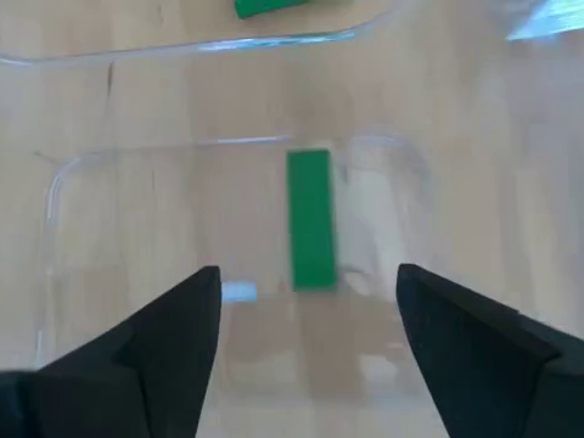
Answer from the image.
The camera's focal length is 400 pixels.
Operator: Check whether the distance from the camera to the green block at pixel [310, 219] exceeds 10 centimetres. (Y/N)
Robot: Y.
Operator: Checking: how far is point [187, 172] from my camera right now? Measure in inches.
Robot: 9.7
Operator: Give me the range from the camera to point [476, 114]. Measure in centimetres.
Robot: 23.9
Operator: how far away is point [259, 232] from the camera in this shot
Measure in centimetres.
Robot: 23.6
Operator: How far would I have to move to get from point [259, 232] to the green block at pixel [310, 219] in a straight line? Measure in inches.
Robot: 1.2
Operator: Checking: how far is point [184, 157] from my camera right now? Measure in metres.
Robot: 0.249
